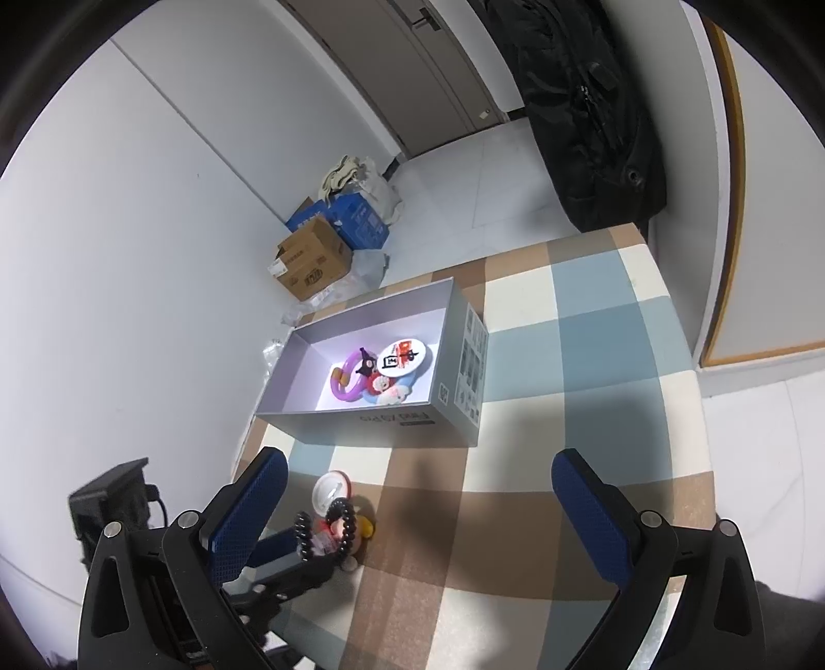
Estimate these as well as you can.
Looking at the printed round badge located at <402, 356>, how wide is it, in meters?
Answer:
about 0.043 m
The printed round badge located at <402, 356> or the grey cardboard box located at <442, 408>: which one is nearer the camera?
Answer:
the grey cardboard box
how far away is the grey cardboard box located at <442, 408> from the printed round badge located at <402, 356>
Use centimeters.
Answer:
about 9.8 cm
